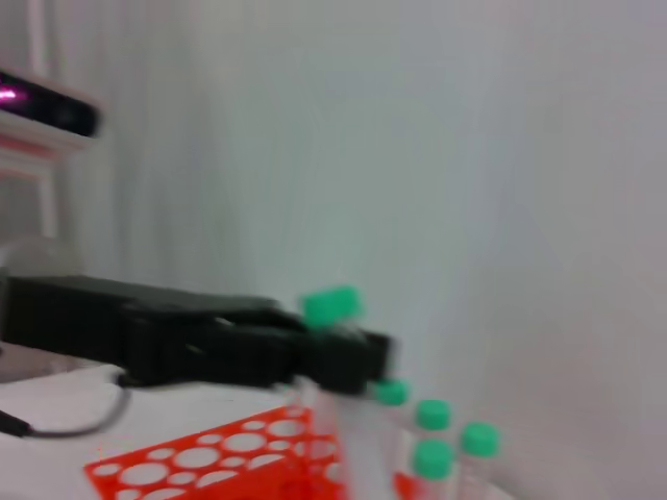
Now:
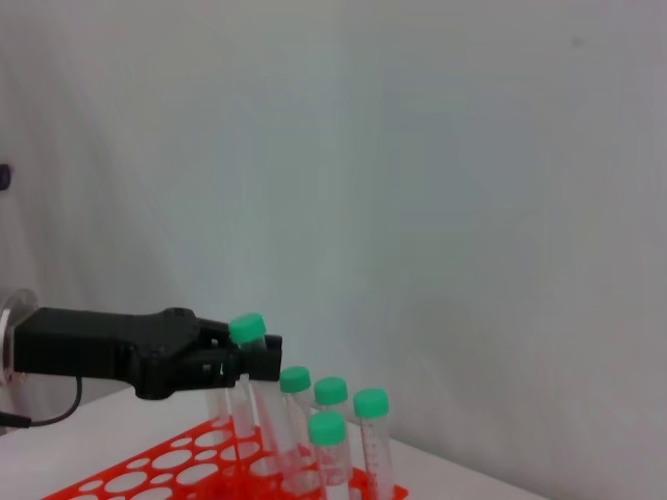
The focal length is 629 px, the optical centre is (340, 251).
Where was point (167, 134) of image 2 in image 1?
[283, 103]
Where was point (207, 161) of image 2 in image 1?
[320, 139]
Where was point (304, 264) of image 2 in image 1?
[404, 265]
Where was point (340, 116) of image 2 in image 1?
[482, 120]
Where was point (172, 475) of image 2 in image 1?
[244, 458]
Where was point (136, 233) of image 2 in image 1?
[228, 195]
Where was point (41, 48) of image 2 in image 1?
out of view
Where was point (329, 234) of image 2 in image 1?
[440, 241]
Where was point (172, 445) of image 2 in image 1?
[244, 424]
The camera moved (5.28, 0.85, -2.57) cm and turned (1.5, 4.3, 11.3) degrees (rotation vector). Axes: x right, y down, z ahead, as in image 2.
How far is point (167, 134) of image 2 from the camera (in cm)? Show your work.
Match in image 1: (283, 103)
Lens distortion: small
Without the rotation = (283, 103) rotated by (-1.5, -4.3, -11.3) degrees = (209, 137)
Shift in x = 209 − 167 = 42 px
Pixels from centre = 209 − 340 = -131 px
Depth = (focal length × move right − pixels from centre × move ahead) ÷ shift = (629 × 5.28 − (-131) × (-2.57)) ÷ 42 = (3321.12 − 336.67) ÷ 42 = 2984.45 ÷ 42 = 71.1 cm
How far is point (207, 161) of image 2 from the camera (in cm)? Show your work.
Match in image 1: (320, 139)
Lens distortion: small
Without the rotation = (320, 139) rotated by (-1.5, -4.3, -11.3) degrees = (253, 166)
Shift in x = 253 − 207 = 46 px
Pixels from centre = 253 − 340 = -87 px
Depth = (focal length × move right − pixels from centre × move ahead) ÷ shift = (629 × 5.28 − (-87) × (-2.57)) ÷ 46 = (3321.12 − 223.59) ÷ 46 = 3097.53 ÷ 46 = 67.3 cm
